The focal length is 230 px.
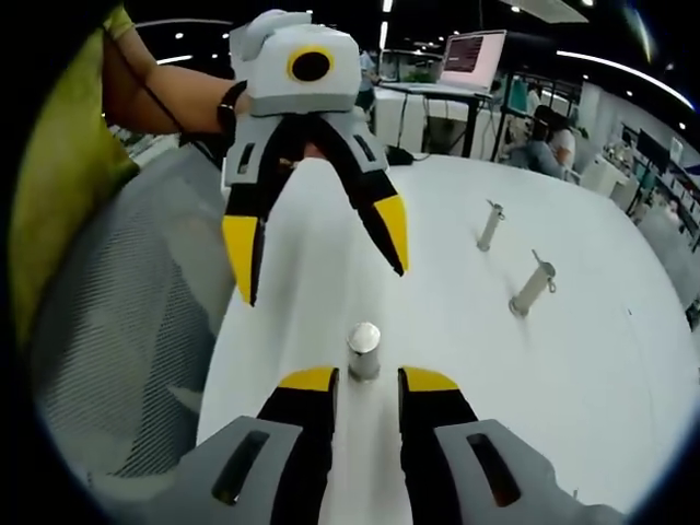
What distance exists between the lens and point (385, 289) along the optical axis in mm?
230

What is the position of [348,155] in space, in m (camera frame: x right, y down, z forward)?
(-0.008, -0.077, 0.147)

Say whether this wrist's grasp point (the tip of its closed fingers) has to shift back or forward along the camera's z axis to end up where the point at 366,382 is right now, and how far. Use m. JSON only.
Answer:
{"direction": "forward", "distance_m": 0.042}

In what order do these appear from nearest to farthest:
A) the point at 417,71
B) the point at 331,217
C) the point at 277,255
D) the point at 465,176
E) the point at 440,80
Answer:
1. the point at 277,255
2. the point at 331,217
3. the point at 465,176
4. the point at 440,80
5. the point at 417,71

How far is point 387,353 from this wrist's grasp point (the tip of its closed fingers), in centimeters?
6.2

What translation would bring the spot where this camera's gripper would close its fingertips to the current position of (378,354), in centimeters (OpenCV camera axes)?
(1.2, 1.1, 5.7)

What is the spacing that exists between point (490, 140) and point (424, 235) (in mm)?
1920

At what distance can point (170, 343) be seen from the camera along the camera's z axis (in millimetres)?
158

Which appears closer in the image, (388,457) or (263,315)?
(388,457)

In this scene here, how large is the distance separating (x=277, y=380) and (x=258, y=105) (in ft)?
0.671

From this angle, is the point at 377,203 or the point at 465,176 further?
the point at 465,176

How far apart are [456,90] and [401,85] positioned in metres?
0.158

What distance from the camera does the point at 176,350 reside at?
6.44 inches

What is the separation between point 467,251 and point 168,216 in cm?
34.9

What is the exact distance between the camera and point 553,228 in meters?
0.310

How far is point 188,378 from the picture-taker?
16.5 centimetres

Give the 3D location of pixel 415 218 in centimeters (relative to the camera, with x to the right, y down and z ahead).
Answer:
(7.7, -6.9, 31.3)

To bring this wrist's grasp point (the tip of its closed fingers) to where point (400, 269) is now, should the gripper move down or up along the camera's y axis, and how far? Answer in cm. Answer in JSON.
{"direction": "up", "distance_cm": 6.0}

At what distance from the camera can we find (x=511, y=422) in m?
0.129

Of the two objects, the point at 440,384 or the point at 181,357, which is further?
the point at 181,357

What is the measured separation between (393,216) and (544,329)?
20.8 cm

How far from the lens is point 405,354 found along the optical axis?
0.182 metres

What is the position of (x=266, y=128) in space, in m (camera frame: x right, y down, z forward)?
(-0.061, -0.091, 0.124)

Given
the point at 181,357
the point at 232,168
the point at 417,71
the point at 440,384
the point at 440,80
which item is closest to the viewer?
the point at 440,384

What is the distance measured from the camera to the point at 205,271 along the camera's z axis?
0.725 ft

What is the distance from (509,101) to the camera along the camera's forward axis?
3.531 feet

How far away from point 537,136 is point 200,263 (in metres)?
2.179
